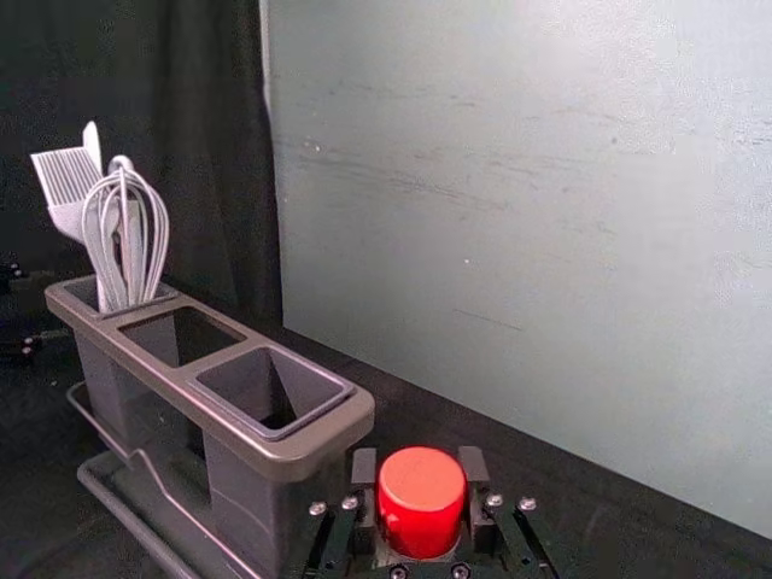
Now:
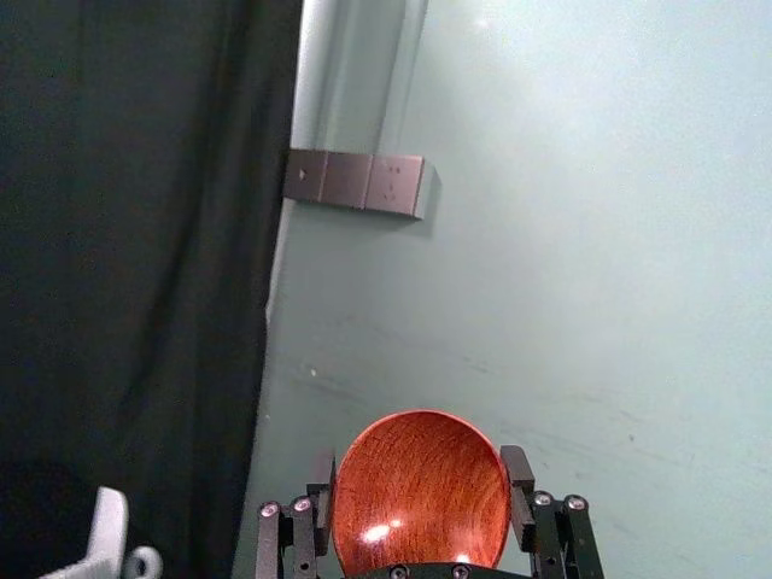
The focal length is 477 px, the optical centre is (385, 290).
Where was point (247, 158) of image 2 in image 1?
out of view
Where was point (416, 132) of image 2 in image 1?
out of view
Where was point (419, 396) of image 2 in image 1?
[414, 146]
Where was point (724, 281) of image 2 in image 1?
out of view
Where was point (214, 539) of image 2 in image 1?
[260, 312]
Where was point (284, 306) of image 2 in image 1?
[279, 87]
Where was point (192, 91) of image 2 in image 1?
out of view
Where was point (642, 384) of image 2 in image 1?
[626, 80]
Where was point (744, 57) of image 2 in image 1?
out of view
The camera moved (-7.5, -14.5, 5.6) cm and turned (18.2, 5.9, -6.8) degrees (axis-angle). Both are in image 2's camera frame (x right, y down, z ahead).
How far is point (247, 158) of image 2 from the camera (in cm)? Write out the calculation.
Match in image 1: out of view, so can't triangulate
Depth by eye ≈ 80.7 cm
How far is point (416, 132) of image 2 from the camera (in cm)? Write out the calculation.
Match in image 1: out of view, so can't triangulate
Depth by eye ≈ 74.5 cm
